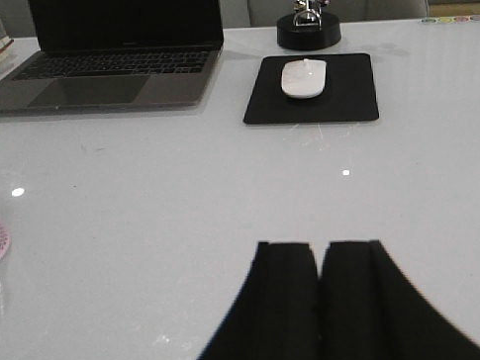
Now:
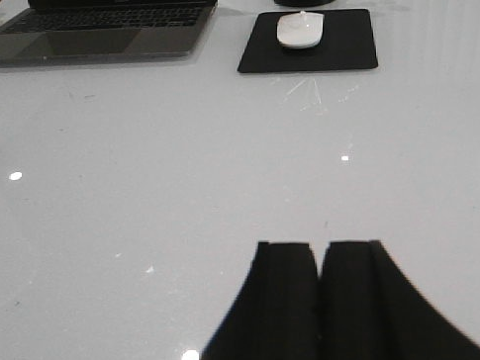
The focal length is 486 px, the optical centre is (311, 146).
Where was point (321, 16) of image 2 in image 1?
[323, 63]
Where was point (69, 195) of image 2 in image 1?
[84, 258]
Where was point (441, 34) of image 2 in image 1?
[440, 81]
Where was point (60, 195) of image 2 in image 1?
[76, 258]
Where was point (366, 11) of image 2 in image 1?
[367, 56]
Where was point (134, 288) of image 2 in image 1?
[148, 359]
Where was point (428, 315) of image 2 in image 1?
on the gripper
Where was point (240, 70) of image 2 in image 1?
[245, 121]
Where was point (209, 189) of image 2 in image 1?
[218, 252]
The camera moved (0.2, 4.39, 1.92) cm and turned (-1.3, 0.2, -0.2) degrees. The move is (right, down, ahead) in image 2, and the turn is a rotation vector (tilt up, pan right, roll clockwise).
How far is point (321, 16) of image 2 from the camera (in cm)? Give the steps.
Same point in image 1: (323, 63)
Lens distortion: small
Corrected for the turn = (323, 63) rotated by (1.3, -0.2, 0.2) degrees = (322, 52)
Parallax in y = 52 - 16 = 36 px
Pixels from centre = 52 - 146 = -94 px
Depth = (focal length · move down - pixels from centre · move ahead) / parallax = (486 · 4.39 - (-94) · 1.92) / 36 = (2133.54 - (-180.48)) / 36 = 2314.02 / 36 = 64.3 cm
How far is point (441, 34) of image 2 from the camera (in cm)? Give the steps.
Same point in image 1: (440, 81)
Lens distortion: small
Corrected for the turn = (440, 81) rotated by (1.3, -0.2, 0.2) degrees = (439, 70)
Parallax in y = 70 - 34 = 36 px
Pixels from centre = 70 - 146 = -76 px
Depth = (focal length · move down - pixels from centre · move ahead) / parallax = (486 · 4.39 - (-76) · 1.92) / 36 = (2133.54 - (-145.92)) / 36 = 2279.46 / 36 = 63.3 cm
